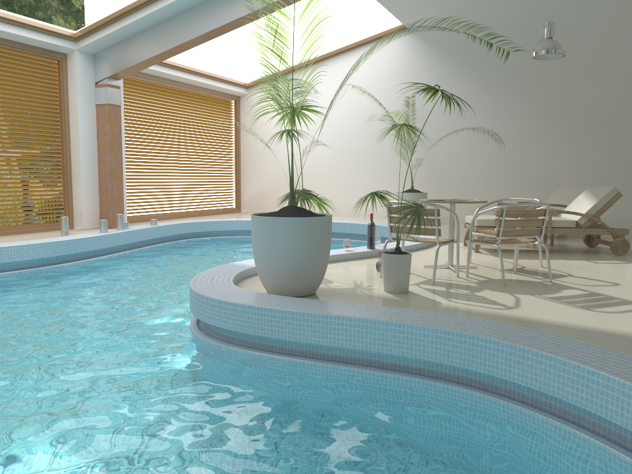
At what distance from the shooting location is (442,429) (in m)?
2.64

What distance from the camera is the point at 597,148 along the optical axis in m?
10.8

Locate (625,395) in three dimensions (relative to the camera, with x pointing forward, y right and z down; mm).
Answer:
(2371, 1341, 688)

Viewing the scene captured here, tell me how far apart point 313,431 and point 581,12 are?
11.0m

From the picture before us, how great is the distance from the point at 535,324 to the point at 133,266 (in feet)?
17.7

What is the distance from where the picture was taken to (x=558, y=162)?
11090 mm

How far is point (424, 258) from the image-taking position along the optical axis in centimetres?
645

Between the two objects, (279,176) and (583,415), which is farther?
(279,176)

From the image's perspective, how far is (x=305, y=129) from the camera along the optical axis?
1344 centimetres

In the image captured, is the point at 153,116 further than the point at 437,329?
Yes

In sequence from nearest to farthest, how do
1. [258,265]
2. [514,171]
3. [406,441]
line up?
[406,441] → [258,265] → [514,171]

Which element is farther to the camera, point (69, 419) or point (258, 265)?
point (258, 265)

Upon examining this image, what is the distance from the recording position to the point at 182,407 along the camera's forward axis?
9.41 ft

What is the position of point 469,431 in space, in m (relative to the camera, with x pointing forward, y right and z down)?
(2.63, 0.74, 0.93)

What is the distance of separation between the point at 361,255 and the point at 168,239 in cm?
488

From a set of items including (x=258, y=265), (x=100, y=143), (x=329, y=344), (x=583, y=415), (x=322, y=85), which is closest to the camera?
(x=583, y=415)

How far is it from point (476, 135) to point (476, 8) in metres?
2.61

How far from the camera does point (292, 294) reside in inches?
169

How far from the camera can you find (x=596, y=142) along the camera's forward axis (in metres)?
10.8

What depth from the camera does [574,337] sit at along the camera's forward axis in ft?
10.8

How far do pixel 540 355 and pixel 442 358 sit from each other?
0.59m

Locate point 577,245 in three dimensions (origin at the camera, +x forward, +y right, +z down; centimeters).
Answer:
(788, 377, 12)

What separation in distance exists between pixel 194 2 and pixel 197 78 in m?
3.77
